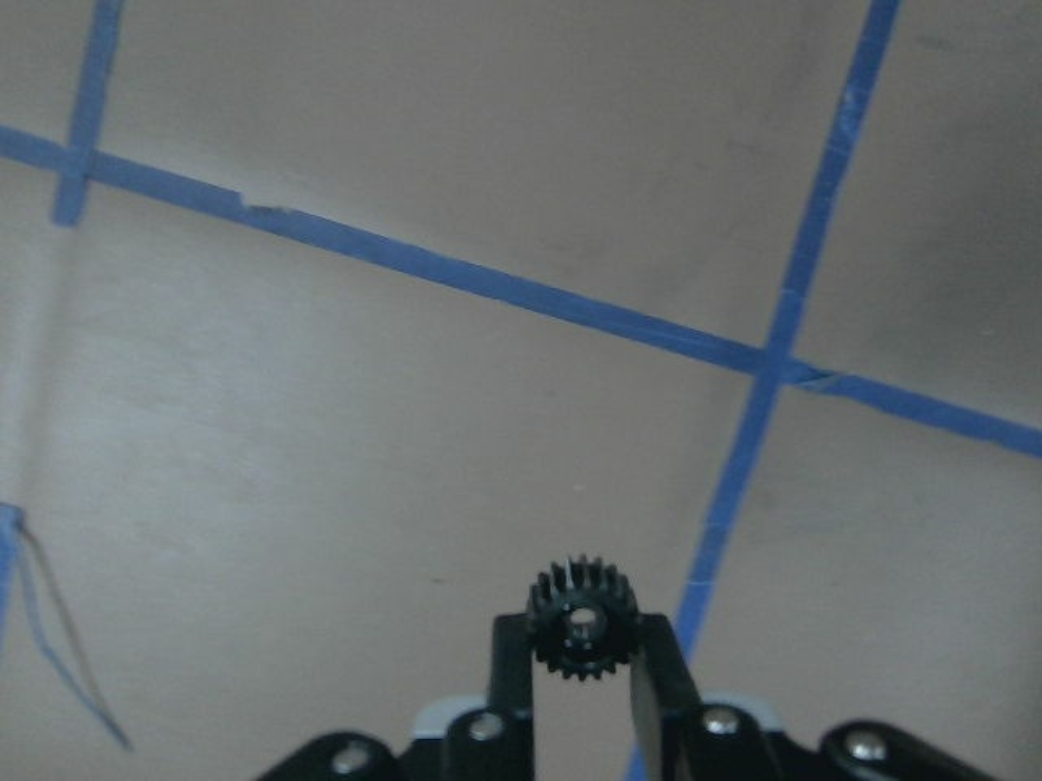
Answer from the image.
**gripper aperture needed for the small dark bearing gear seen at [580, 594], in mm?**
roughly 21 millimetres

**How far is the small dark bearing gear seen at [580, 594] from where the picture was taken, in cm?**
About 14.1 centimetres.

